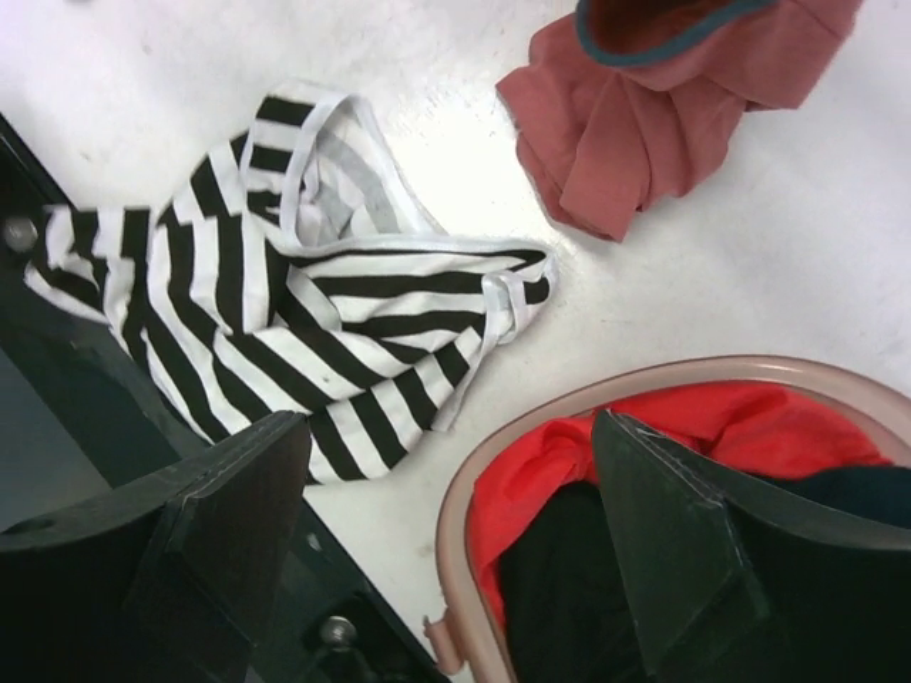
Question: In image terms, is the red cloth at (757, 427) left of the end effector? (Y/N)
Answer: N.

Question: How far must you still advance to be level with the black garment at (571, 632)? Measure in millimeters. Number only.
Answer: 8

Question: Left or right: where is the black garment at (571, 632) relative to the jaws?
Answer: right

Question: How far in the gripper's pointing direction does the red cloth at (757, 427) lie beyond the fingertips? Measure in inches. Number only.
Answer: 4.1

